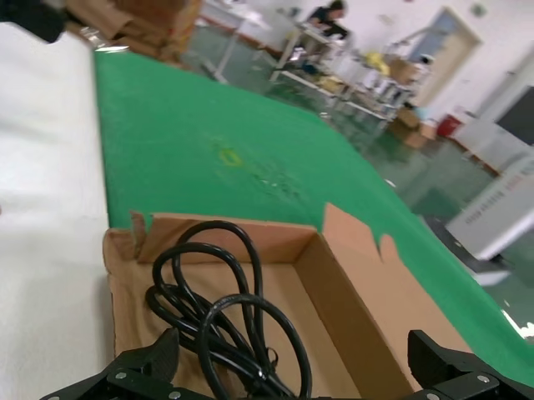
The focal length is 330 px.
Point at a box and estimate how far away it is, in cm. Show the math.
Position in the image: (406, 127)
Edge pixels: (396, 117), (427, 141)
Span in the image = sqrt((427 - 396)^2 + (141 - 117)^2) = 39 px
True span ≈ 61.6 cm
Depth = focal length * true span / span in the image = 330 * 61.6 / 39 = 521.2 cm
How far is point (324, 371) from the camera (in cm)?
28.5
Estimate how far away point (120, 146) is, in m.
0.39
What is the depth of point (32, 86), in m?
0.40
